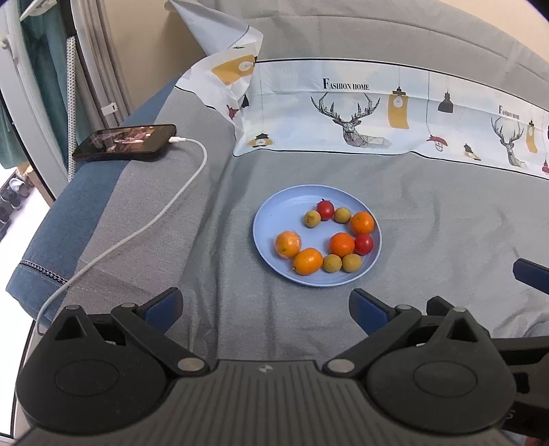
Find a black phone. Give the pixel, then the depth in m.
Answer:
(125, 142), 0.297 m

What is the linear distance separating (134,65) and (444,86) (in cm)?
104.2

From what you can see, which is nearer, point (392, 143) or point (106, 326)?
point (106, 326)

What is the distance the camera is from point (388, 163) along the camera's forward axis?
1.687 ft

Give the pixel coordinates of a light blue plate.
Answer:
[274,213]

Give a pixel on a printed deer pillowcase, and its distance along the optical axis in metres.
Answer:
[377, 113], 0.608 metres

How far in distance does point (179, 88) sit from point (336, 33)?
1.358 feet

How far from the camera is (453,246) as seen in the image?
1.197 feet

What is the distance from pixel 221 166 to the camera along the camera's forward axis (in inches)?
15.77

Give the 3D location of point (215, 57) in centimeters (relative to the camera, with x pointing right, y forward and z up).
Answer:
(-11.8, 47.0, 38.4)

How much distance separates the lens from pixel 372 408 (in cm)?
4.3

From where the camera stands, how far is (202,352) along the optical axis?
27.1 centimetres

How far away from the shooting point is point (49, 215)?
226mm

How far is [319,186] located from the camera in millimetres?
437

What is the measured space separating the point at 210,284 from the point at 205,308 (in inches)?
1.52

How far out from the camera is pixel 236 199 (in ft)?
1.47

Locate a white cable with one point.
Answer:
(161, 213)

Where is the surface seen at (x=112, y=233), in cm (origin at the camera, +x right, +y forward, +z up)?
(-15.0, 21.4, -0.4)

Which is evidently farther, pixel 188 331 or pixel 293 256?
pixel 293 256

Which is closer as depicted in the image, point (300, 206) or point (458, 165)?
point (300, 206)

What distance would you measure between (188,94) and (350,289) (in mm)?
435
